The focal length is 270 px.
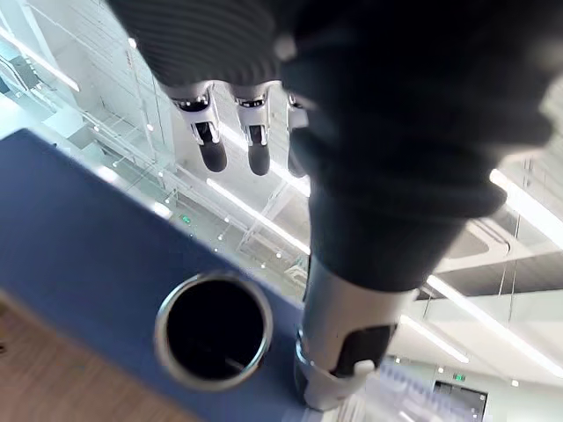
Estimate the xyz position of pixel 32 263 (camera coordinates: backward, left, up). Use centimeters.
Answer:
(-9.2, 8.9, -1.5)

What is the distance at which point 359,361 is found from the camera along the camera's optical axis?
87 mm

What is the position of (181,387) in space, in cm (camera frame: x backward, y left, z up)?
(-8.9, 3.6, -5.6)

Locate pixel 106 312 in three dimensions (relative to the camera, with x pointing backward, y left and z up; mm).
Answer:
(-93, 64, -33)

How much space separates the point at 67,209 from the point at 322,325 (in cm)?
10.2

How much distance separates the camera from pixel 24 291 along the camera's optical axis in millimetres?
88

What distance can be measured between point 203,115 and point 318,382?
0.442 ft

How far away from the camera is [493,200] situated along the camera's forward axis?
5.5 centimetres

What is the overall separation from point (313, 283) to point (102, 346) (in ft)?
0.241

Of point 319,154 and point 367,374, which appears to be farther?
point 367,374

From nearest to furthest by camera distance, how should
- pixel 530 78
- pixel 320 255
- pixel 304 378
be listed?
pixel 530 78 → pixel 320 255 → pixel 304 378

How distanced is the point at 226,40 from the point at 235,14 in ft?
0.041

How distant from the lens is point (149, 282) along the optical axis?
0.318 feet

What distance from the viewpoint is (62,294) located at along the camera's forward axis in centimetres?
9.1

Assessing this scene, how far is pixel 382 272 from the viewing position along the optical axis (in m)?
0.060

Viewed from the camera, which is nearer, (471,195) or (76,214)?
(471,195)

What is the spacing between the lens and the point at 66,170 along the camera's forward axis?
104 millimetres

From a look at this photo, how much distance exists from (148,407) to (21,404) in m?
0.057

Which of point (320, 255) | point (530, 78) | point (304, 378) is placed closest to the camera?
point (530, 78)

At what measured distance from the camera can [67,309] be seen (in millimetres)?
90

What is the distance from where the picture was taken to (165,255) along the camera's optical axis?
8.8 cm

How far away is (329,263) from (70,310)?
89 mm
